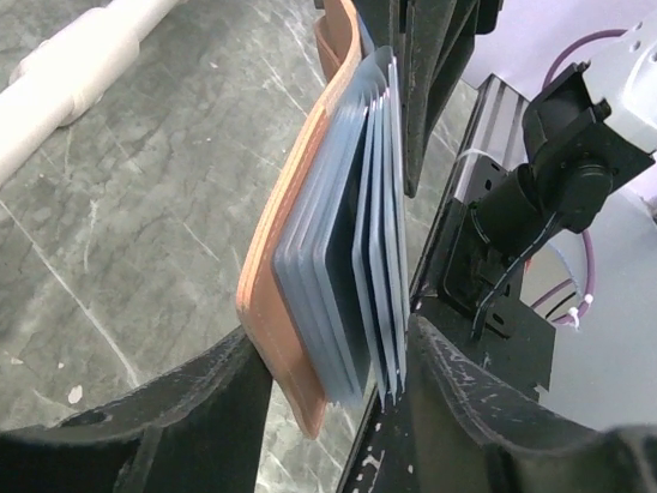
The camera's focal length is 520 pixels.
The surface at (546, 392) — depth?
37.3 centimetres.
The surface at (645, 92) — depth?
30.2 centimetres.
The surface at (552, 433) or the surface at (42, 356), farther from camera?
The surface at (42, 356).
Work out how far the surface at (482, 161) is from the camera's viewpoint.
50.1 centimetres.
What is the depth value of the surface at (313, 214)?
11.5 centimetres.
